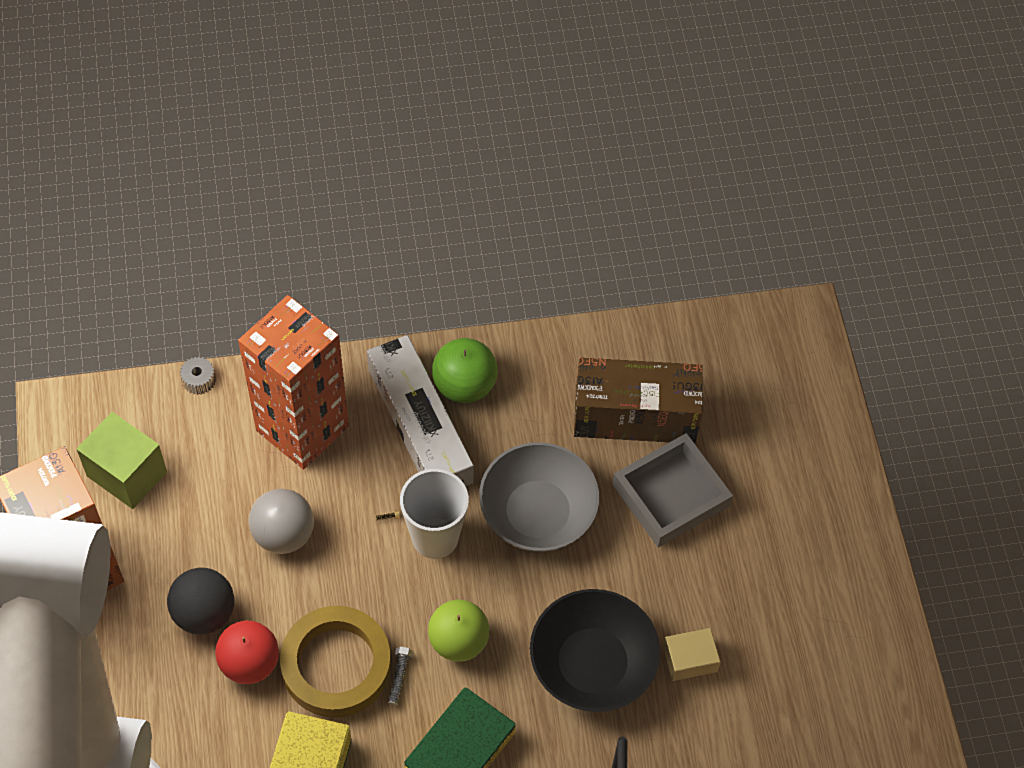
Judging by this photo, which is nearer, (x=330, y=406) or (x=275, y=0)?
(x=330, y=406)

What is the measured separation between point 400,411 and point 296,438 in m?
0.117

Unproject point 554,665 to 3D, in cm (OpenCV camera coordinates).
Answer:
(4.3, 28.2, 191.9)

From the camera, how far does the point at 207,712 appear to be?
189.5cm

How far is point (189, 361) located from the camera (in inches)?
81.31

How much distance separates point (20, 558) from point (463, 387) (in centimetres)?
68.7

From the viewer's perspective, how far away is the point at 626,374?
2012 millimetres

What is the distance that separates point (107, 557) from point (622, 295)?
1.462 m

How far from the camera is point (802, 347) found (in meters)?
2.115

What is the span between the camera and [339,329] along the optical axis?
110.59 inches

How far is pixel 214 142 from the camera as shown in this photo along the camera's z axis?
2967 millimetres

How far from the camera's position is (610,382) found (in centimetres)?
200.7

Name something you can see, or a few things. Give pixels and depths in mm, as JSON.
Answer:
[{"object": "tray", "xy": [672, 490], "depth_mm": 2022}]

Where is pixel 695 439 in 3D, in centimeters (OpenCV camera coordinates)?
(19.6, 5.9, 204.3)

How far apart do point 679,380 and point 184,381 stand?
528 mm

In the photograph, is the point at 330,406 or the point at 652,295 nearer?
the point at 330,406

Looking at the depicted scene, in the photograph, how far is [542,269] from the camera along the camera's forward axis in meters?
2.868
